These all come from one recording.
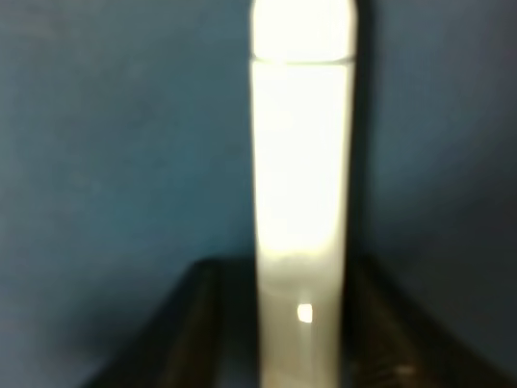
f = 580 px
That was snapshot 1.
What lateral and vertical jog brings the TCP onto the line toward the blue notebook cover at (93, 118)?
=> left by 3.4cm / up by 4.2cm
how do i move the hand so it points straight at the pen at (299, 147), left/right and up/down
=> right by 0.3cm / up by 4.2cm
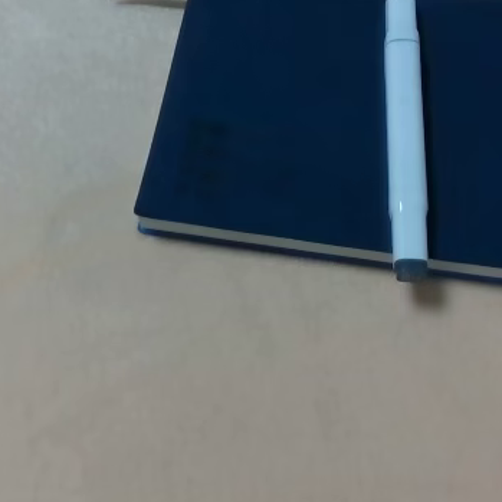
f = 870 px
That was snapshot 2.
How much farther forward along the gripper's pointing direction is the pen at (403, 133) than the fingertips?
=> roughly 25.0cm
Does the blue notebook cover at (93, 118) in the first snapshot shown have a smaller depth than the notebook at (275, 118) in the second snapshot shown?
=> yes
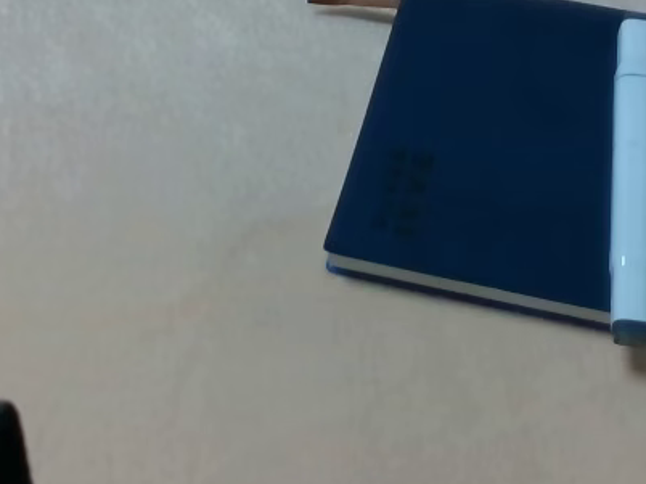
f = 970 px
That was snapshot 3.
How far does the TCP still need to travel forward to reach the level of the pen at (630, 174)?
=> roughly 25.0cm
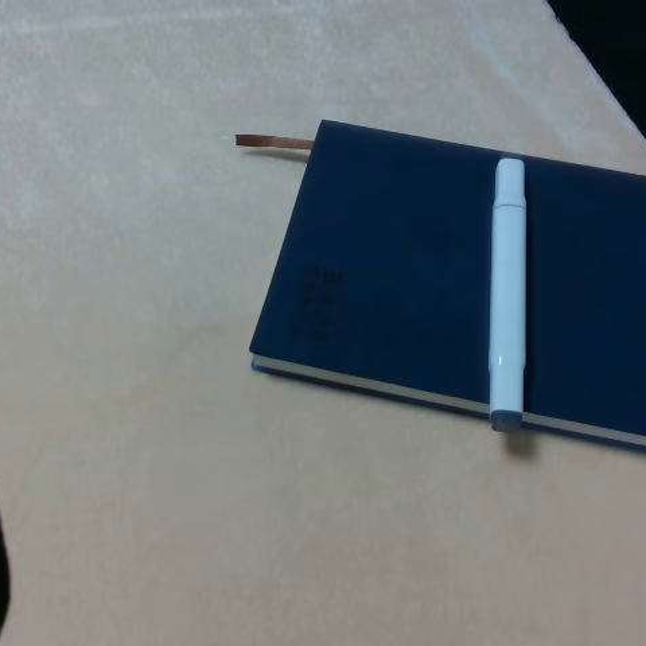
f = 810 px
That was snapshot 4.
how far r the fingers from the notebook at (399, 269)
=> roughly 27.9cm
